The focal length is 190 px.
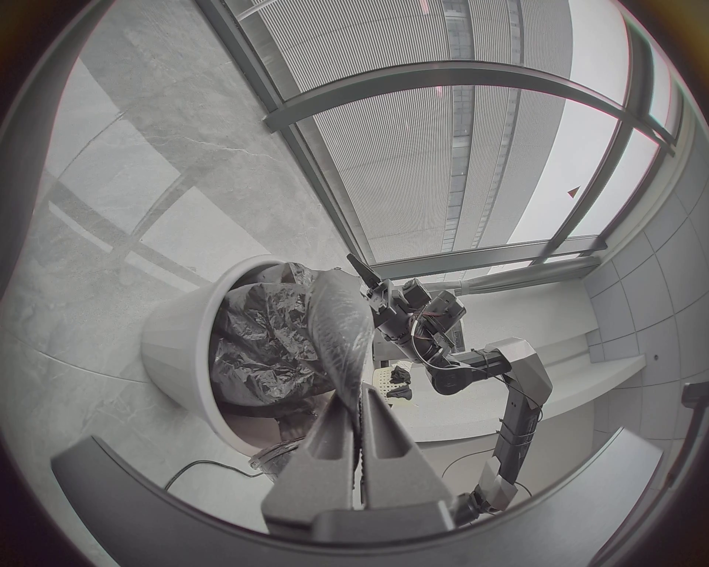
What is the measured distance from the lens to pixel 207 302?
115mm

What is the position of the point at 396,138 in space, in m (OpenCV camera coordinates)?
(0.186, -0.649, 0.716)

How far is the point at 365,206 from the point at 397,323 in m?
0.983

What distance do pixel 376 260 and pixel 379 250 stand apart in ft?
0.495

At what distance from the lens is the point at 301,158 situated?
731 millimetres

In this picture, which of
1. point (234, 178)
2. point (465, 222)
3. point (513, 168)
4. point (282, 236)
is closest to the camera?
point (234, 178)

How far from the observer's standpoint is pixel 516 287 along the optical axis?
1.646 m

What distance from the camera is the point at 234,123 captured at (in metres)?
0.382

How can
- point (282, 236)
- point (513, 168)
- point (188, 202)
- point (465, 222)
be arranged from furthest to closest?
1. point (465, 222)
2. point (513, 168)
3. point (282, 236)
4. point (188, 202)

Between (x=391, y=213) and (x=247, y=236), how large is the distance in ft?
3.066

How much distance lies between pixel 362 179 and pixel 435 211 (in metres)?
0.541

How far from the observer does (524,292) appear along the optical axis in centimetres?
168.5

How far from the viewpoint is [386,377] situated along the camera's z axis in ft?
4.752

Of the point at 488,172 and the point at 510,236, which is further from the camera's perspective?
the point at 510,236

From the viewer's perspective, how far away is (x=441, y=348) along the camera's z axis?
28.9 centimetres

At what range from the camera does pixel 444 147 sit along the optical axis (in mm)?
735

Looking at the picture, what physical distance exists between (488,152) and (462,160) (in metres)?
0.151

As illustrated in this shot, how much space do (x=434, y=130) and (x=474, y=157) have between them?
11.10 inches

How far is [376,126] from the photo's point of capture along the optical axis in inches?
26.10

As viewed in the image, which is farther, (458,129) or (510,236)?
(510,236)

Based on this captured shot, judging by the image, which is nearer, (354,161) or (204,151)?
(204,151)

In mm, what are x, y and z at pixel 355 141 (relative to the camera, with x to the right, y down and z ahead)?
(5, -635, 729)

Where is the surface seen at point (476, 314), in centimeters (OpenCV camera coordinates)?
(126.9, 31.1, 177.0)
